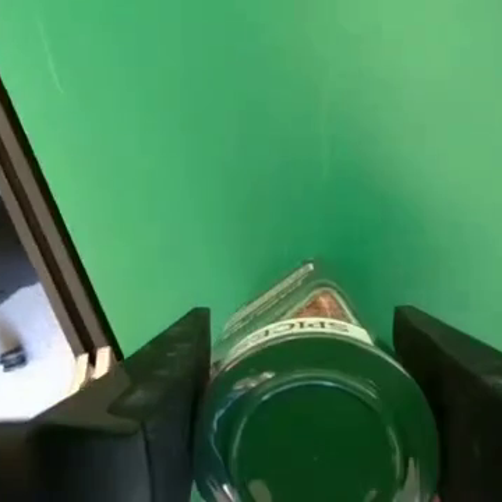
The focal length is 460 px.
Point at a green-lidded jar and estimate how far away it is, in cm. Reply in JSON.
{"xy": [317, 430], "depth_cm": 8.0}
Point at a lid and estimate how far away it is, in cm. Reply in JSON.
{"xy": [286, 437], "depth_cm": 8.0}
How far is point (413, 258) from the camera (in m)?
0.19
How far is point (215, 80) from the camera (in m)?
0.19
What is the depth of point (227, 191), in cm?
20.3
